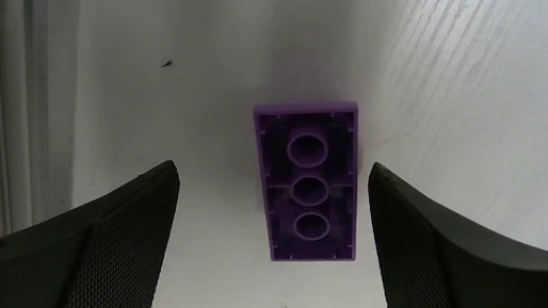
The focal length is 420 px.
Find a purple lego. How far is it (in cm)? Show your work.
Position in the image: (306, 140)
Endpoints: (262, 181), (356, 181)
Apparent span = 356 - 262 = 94 px
True span ≈ 3.1 cm
Distance = focal length · true span / apparent span = 420 · 3.1 / 94 = 13.9 cm
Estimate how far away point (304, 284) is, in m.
0.197
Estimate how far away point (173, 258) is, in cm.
19.4
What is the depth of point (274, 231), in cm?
15.2
